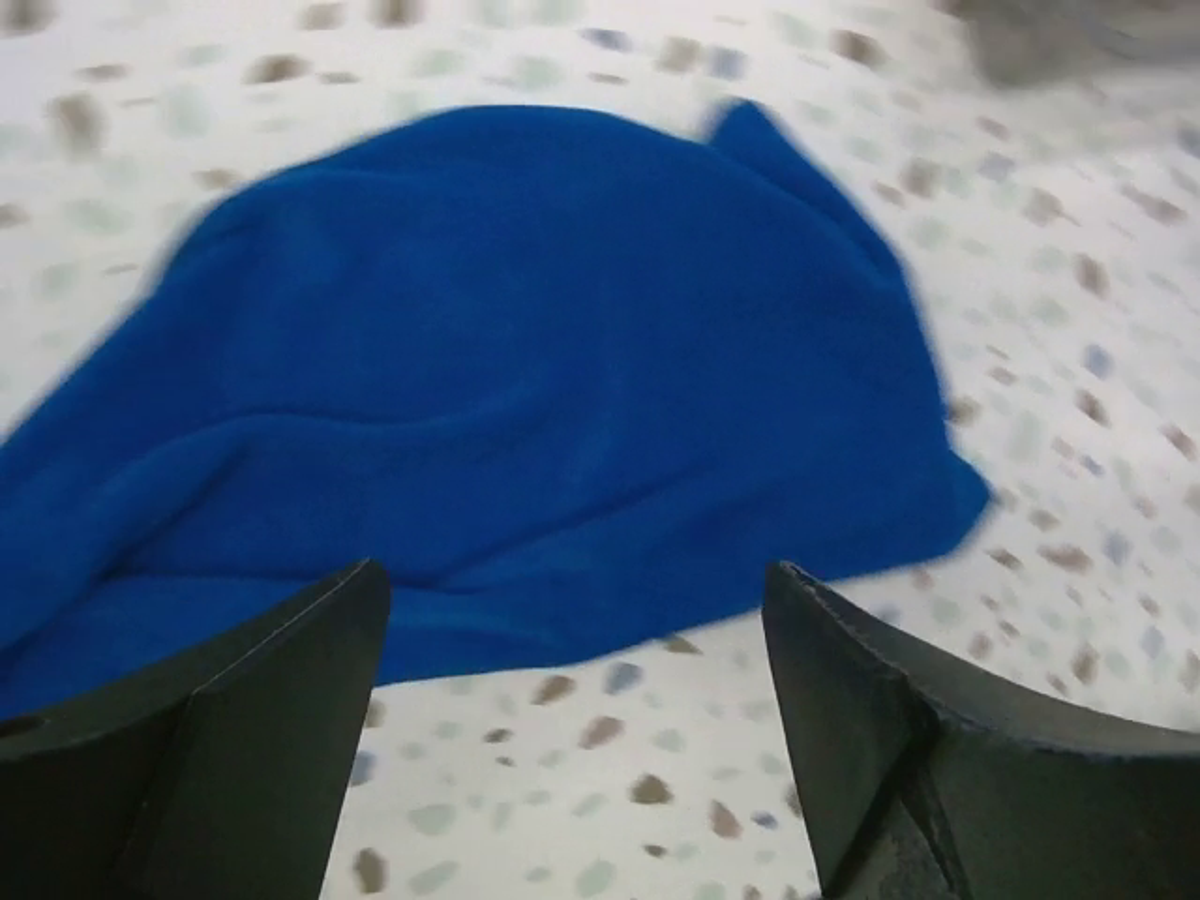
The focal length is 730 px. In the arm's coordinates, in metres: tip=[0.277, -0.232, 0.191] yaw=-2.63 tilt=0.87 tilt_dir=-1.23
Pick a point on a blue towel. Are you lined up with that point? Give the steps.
Blue towel: at (509, 357)
Spot straight below the gripper: (509, 514)
Error right in the picture ≈ -0.001 m
Error up in the picture ≈ 0.068 m
Picture right, in the arm's axes = (cos(yaw), sin(yaw)) = (cos(-2.63), sin(-2.63)) = (-0.872, -0.490)
Picture up, in the arm's axes = (-sin(yaw), cos(yaw)) = (0.490, -0.872)
Move = error right × picture right + error up × picture up = -0.001 × (-0.872, -0.490) + 0.068 × (0.490, -0.872) = (0.034, -0.059) m
Target = tip + move = (0.277, -0.232) + (0.034, -0.059) = (0.311, -0.291) m
Distance to move = √(0.034² + (-0.059)²) = 0.068 m
Lined up (within 0.02 m)? 0.068 ≥ 0.02, so no
